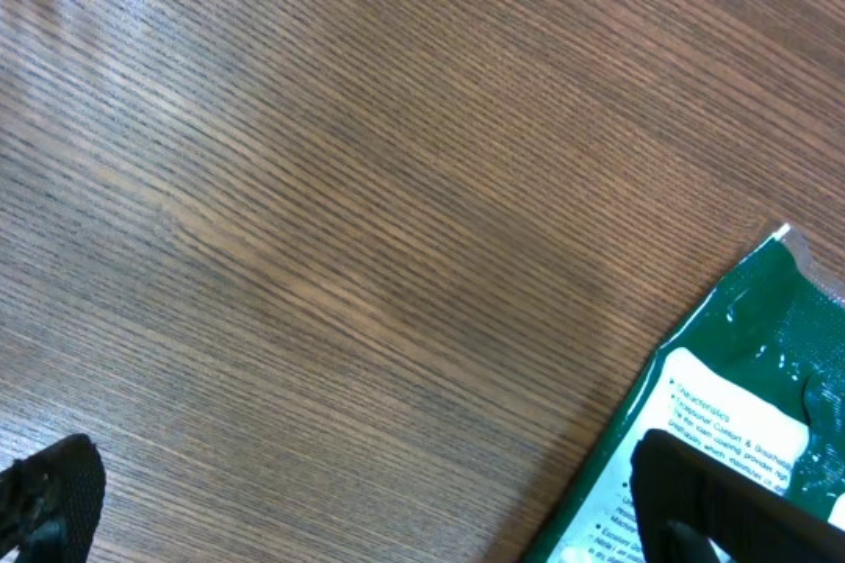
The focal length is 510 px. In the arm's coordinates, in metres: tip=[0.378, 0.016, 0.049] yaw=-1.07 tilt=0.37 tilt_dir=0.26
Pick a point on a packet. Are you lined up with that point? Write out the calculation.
Packet: pixel (750, 385)
Going straight down, the gripper lands at: (346, 374)
Gap right in the picture ≈ 0.136 m
Gap up in the picture ≈ -0.006 m
Picture right, in the arm's axes = (cos(yaw), sin(yaw)) = (cos(-1.07), sin(-1.07)) = (0.480, -0.877)
Picture up, in the arm's axes = (-sin(yaw), cos(yaw)) = (0.877, 0.480)
Move = gap right × picture right + gap up × picture up = 0.136 × (0.480, -0.877) + (-0.006) × (0.877, 0.480) = (0.060, -0.122) m
Goal = tip + move = (0.378, 0.016) + (0.060, -0.122) = (0.438, -0.106) m
Distance to move = √(0.060² + (-0.122)²) = 0.136 m
Lined up (within 0.02 m)? 0.136 ≥ 0.02, so no
